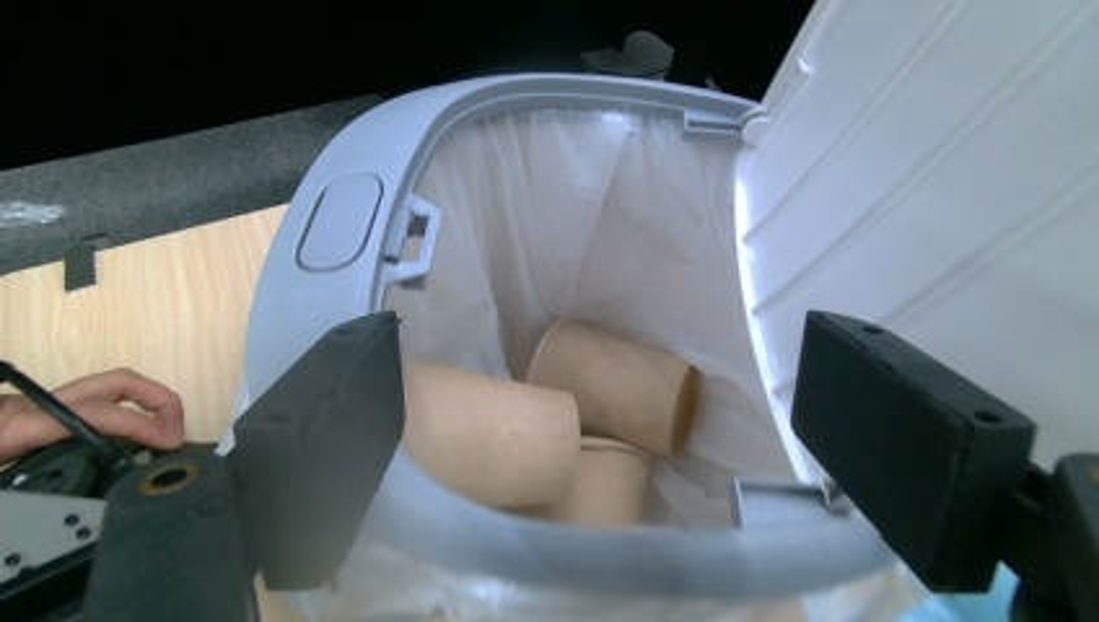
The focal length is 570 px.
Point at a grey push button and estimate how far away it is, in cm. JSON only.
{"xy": [340, 221], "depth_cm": 17.2}
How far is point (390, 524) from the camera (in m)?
0.13
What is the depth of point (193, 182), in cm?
139.2
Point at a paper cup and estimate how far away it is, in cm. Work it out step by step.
Position in the image: (631, 382)
Endpoints: (532, 362), (695, 413)
Size in the image = √((695 - 532)² + (413 - 362)²) = 171 px
True size ≈ 9.3 cm
Distance = focal length × true size / size in the image = 570 × 9.3 / 171 = 31.0 cm
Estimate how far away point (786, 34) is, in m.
1.22
